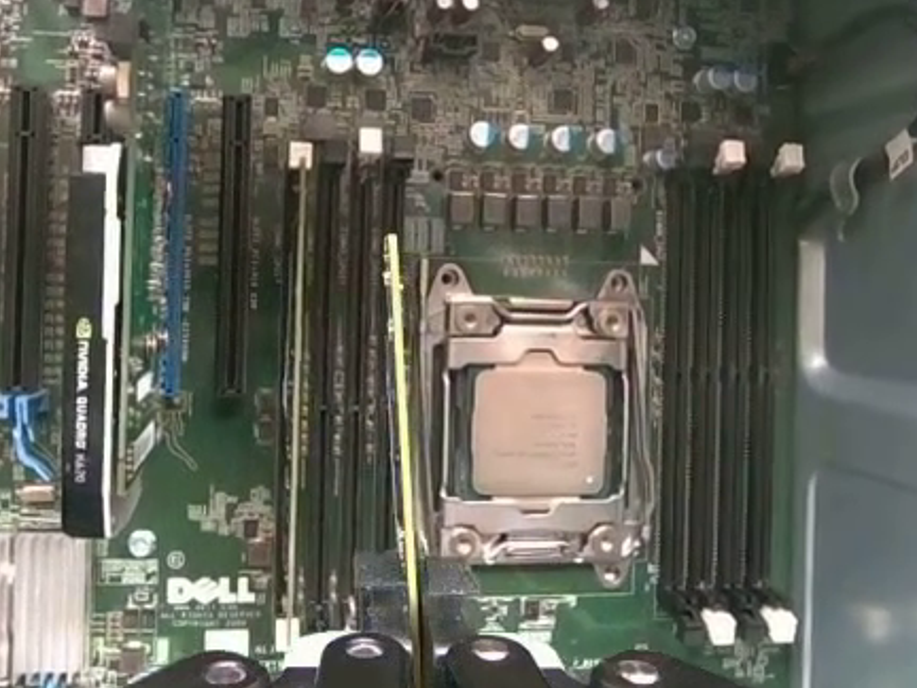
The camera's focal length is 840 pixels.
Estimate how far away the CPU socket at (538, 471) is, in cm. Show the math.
Physical size ≈ 8.3 cm
Edge pixels: (531, 301), (543, 564)
Size in the image = √((543 - 531)² + (564 - 301)²) = 263 px
Depth = focal length · physical size / size in the image = 840 · 8.3 / 263 = 26.5 cm
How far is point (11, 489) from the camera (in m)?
0.250
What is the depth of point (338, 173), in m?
0.254
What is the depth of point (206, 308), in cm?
25.8
